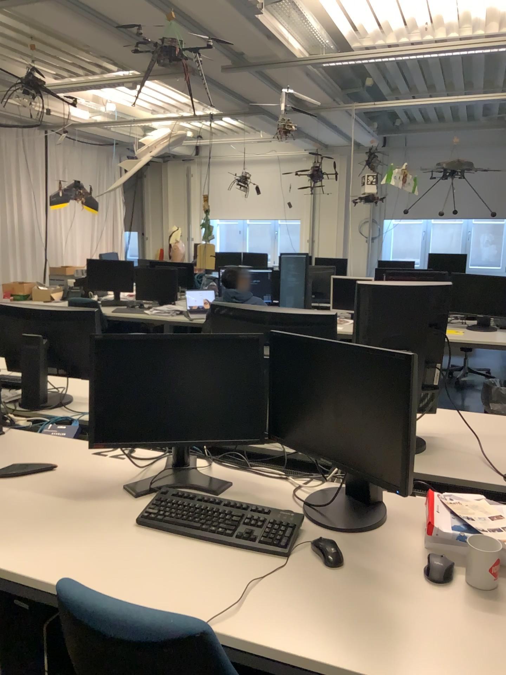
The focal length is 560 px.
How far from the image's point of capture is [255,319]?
7.53ft

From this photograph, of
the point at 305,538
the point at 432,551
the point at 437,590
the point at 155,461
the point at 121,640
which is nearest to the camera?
the point at 121,640

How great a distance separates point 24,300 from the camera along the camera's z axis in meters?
2.84

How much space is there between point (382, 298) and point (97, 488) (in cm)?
122

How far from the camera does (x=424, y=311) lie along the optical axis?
214 cm

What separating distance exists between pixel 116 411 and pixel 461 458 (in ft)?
4.14

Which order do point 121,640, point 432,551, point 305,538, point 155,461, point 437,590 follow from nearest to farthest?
point 121,640, point 437,590, point 432,551, point 305,538, point 155,461

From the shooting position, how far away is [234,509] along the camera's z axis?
5.34 ft

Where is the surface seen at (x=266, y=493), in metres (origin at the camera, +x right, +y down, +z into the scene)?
(0.05, 0.52, 1.79)

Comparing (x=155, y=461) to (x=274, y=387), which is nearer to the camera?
(x=274, y=387)

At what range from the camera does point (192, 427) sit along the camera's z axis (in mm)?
1789

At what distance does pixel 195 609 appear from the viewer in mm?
1249

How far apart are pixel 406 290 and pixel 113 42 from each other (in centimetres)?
284

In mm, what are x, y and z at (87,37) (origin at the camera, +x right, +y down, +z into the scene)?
(-1070, -1901, 3656)

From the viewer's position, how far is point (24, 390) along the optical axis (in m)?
2.81

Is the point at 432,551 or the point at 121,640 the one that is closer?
the point at 121,640

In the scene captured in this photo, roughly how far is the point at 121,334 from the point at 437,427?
141 centimetres

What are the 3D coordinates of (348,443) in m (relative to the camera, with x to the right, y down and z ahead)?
(0.27, 0.31, 1.56)

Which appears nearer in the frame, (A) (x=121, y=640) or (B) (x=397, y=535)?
(A) (x=121, y=640)

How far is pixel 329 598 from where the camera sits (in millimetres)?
1281

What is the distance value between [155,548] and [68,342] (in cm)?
141

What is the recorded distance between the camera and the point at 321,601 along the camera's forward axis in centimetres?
127

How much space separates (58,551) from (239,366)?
741mm
